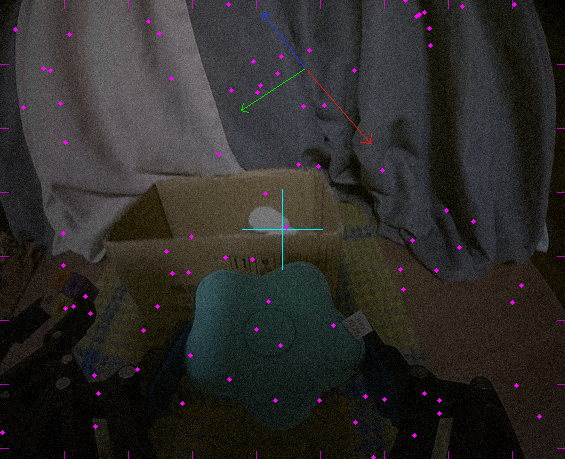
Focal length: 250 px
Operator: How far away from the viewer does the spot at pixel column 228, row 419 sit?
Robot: 185 mm
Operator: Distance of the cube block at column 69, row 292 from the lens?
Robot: 119 mm
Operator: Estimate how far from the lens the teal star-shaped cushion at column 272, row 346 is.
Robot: 88 mm
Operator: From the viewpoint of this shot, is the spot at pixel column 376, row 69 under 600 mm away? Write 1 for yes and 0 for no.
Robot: 1
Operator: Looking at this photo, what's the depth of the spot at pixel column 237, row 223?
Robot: 345 mm
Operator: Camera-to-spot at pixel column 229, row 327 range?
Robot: 92 mm
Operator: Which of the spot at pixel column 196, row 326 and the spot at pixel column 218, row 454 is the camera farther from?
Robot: the spot at pixel column 218, row 454
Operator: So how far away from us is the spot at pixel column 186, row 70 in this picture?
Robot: 363 mm
